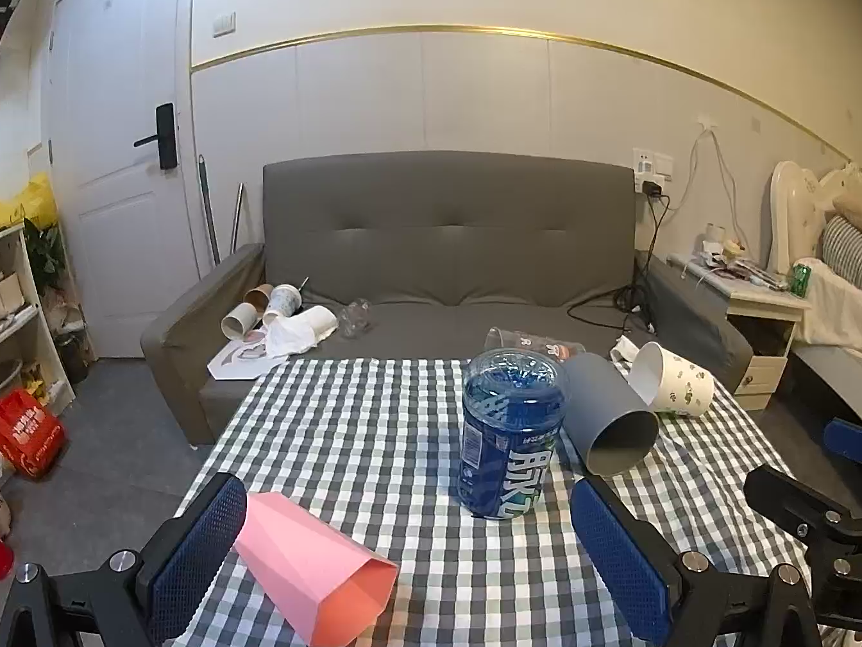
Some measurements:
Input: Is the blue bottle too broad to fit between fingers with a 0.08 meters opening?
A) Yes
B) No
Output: B
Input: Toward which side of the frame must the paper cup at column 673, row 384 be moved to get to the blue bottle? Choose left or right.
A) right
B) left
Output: B
